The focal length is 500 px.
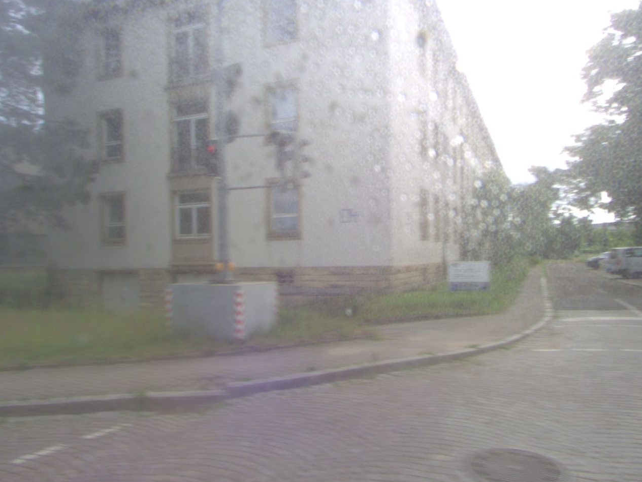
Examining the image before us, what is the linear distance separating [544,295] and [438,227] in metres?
7.24

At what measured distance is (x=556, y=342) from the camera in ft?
29.3

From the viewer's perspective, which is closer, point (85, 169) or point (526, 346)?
point (526, 346)

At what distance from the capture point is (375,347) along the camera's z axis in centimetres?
820

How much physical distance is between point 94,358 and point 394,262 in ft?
38.2

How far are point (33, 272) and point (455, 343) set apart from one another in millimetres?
29171

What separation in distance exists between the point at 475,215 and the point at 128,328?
102 ft

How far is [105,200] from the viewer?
2252 centimetres

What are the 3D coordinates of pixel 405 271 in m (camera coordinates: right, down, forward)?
(3.12, 1.08, 18.42)

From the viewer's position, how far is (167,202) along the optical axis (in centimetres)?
2106

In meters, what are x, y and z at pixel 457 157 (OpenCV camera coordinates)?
(8.51, -4.93, 30.95)

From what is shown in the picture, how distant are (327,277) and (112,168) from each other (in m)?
11.2

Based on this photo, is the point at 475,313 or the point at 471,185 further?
the point at 471,185

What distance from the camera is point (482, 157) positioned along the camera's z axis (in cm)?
4443

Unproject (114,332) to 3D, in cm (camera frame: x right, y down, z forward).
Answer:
(-337, 144, 817)

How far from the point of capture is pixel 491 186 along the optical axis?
32.8 metres

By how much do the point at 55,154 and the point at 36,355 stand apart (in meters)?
14.2

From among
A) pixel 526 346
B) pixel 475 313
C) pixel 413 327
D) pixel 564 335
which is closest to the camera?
pixel 526 346

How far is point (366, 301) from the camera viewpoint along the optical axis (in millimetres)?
15445

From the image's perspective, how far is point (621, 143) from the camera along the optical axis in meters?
21.8

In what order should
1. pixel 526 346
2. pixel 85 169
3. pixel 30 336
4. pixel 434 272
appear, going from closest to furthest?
pixel 30 336 < pixel 526 346 < pixel 85 169 < pixel 434 272

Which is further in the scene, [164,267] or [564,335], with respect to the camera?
[164,267]

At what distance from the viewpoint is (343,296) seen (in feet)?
58.1
